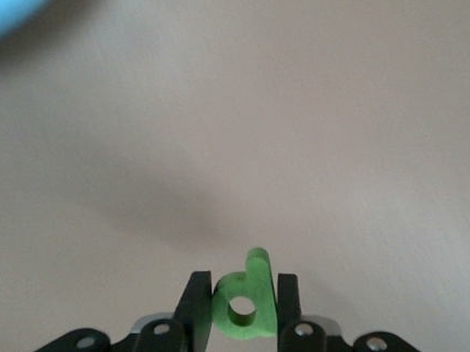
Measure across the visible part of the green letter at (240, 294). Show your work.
Physical span ≈ 2.3 cm
Endpoints: (211, 298), (274, 291)
Span in the image = √((274 - 211)² + (298 - 291)²) = 63 px
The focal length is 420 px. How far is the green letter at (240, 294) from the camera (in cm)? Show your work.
Depth = focal length × physical span / span in the image = 420 × 2.3 / 63 = 15.3 cm
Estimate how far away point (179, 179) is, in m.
0.222
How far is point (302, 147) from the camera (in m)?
0.225
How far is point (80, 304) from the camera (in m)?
0.220
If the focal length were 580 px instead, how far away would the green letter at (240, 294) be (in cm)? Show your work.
Depth = focal length × physical span / span in the image = 580 × 2.3 / 63 = 21.2 cm
